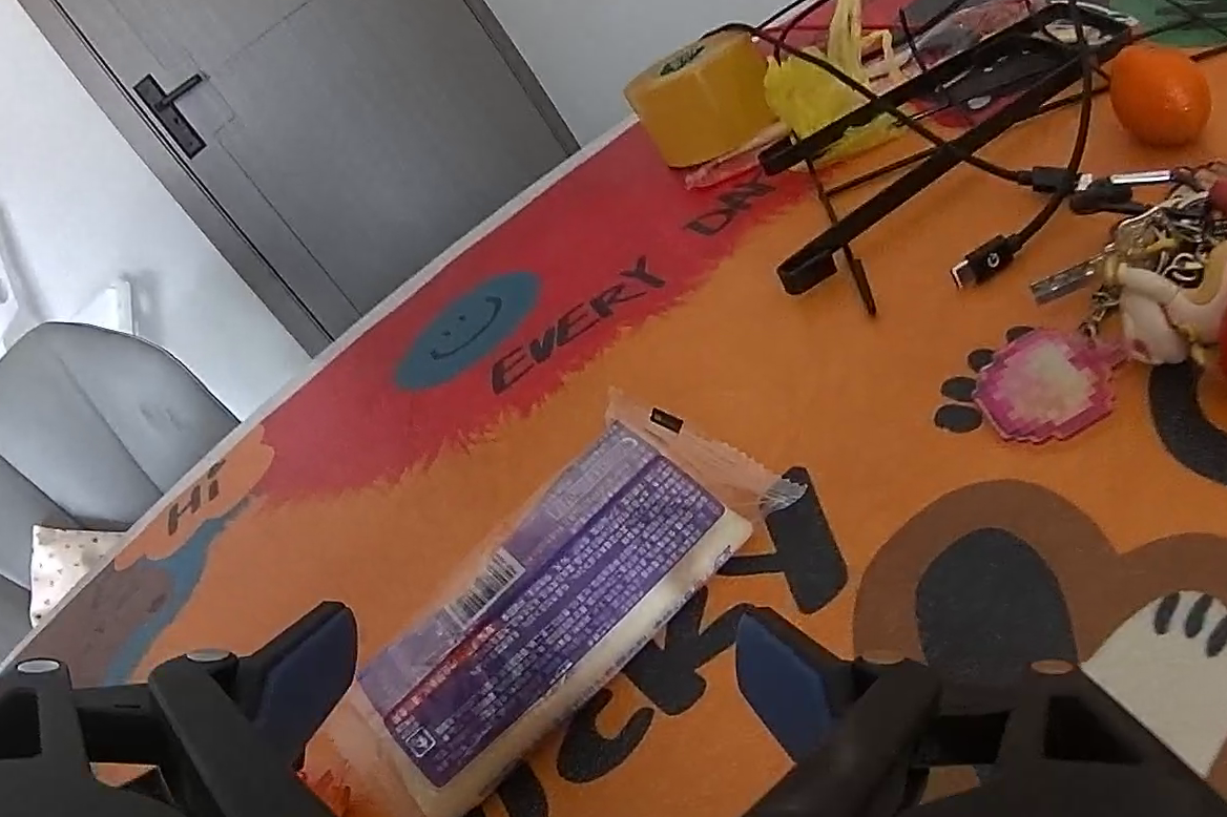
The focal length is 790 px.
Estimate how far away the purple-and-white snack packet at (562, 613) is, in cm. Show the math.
Physical size ≈ 4.8 cm
Opposite edges: (492, 540), (617, 671)
Size in the image = √((617 − 492)² + (671 − 540)²) = 181 px
Depth = focal length × physical size / size in the image = 790 × 4.8 / 181 = 21.0 cm
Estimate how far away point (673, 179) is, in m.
0.421
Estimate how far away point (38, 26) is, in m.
1.389
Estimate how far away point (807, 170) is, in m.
0.344
